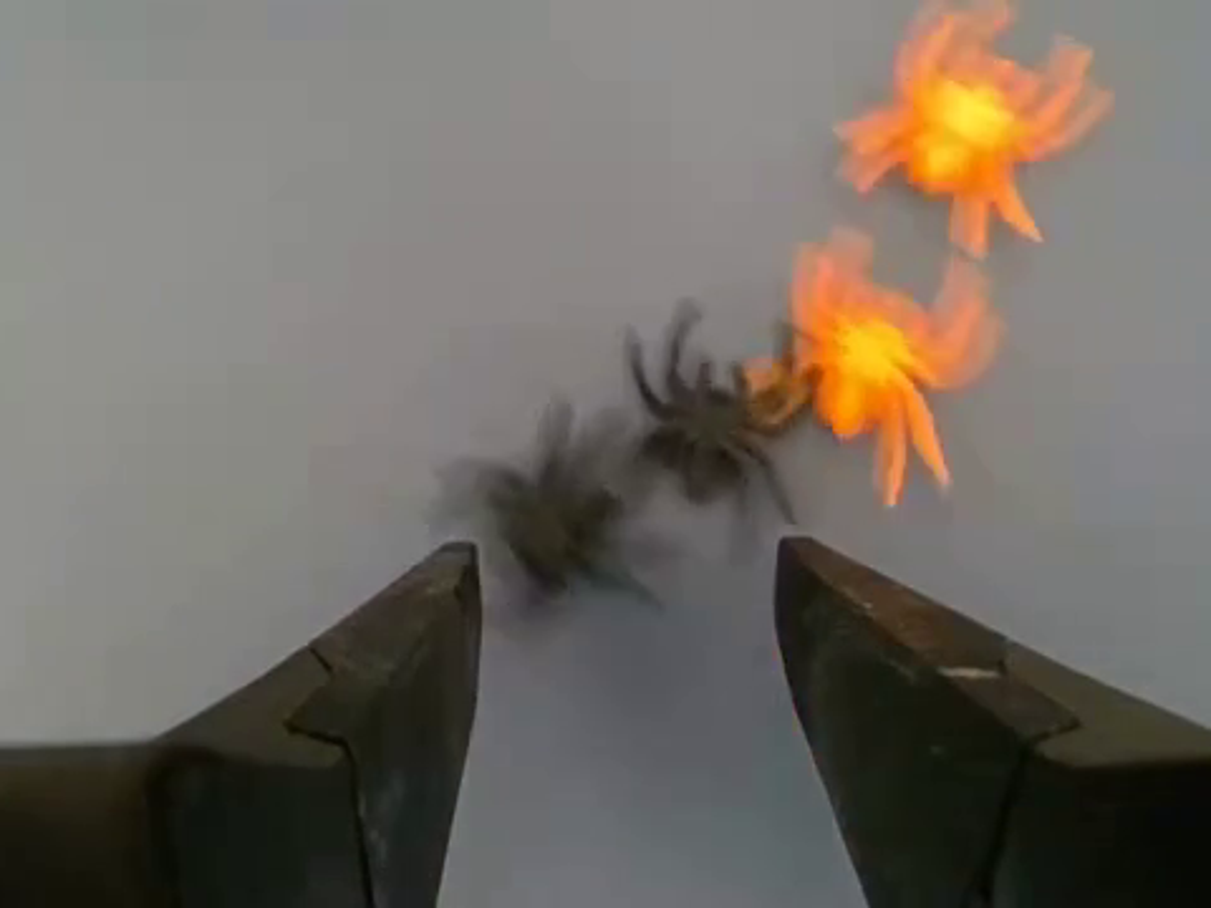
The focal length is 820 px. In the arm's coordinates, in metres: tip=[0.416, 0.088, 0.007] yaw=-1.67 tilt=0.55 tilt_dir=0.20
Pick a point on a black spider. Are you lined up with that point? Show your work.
Black spider: at (705, 440)
Going straight down, the gripper lands at: (628, 588)
Offset right in the picture ≈ 0.011 m
Offset up in the picture ≈ 0.021 m
Picture right, in the arm's axes = (cos(yaw), sin(yaw)) = (cos(-1.67), sin(-1.67)) = (-0.099, -0.995)
Picture up, in the arm's axes = (-sin(yaw), cos(yaw)) = (0.995, -0.099)
Move = offset right * picture right + offset up * picture up = 0.011 * (-0.099, -0.995) + 0.021 * (0.995, -0.099) = (0.020, -0.013) m
Goal = tip + move = (0.416, 0.088) + (0.020, -0.013) = (0.436, 0.075) m
Length of the move = sqrt(0.020^2 + (-0.013)^2) = 0.024 m
Lined up (within 0.02 m)? 0.024 >= 0.02, so no
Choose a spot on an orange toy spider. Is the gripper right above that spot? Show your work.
Orange toy spider: at (879, 349)
Going straight down, the gripper lands at: (628, 588)
Offset right in the picture ≈ 0.035 m
Offset up in the picture ≈ 0.034 m
Picture right, in the arm's axes = (cos(yaw), sin(yaw)) = (cos(-1.67), sin(-1.67)) = (-0.099, -0.995)
Picture up, in the arm's axes = (-sin(yaw), cos(yaw)) = (0.995, -0.099)
Move = offset right * picture right + offset up * picture up = 0.035 * (-0.099, -0.995) + 0.034 * (0.995, -0.099) = (0.030, -0.038) m
Goal = tip + move = (0.416, 0.088) + (0.030, -0.038) = (0.446, 0.050) m
Length of the move = sqrt(0.030^2 + (-0.038)^2) = 0.048 m
Lined up (within 0.02 m)? 0.048 >= 0.02, so no
